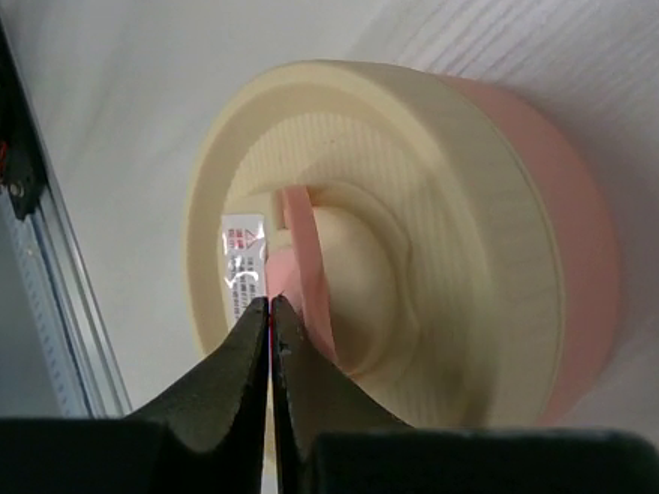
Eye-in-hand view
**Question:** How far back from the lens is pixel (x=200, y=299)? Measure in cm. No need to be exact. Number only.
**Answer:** 19

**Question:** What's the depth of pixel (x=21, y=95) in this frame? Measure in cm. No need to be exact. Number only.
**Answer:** 47

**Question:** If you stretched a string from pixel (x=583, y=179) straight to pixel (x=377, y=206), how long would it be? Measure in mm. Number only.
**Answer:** 56

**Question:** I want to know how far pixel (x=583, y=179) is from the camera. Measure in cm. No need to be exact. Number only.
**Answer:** 15

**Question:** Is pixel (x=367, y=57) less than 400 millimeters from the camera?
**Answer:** yes

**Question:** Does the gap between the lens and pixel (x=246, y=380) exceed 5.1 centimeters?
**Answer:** yes

